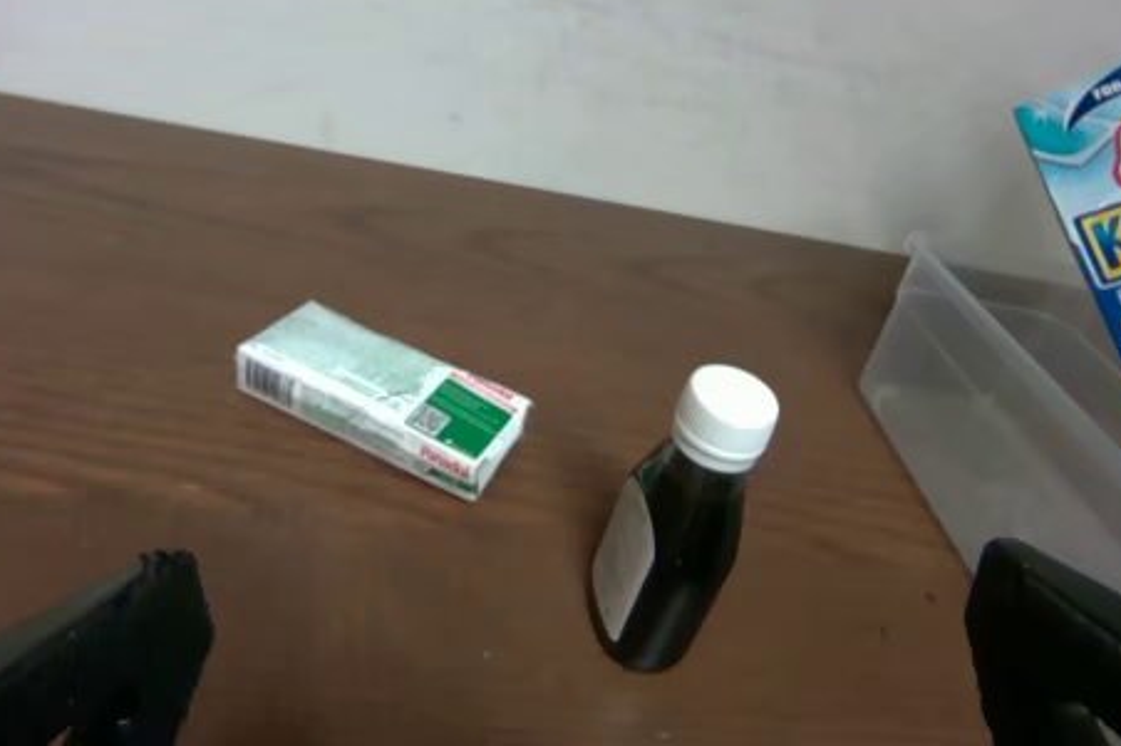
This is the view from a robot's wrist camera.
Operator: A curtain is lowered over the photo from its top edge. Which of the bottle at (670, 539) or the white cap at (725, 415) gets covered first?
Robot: the white cap
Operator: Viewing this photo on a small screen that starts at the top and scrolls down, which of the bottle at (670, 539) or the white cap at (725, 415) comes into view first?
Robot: the white cap
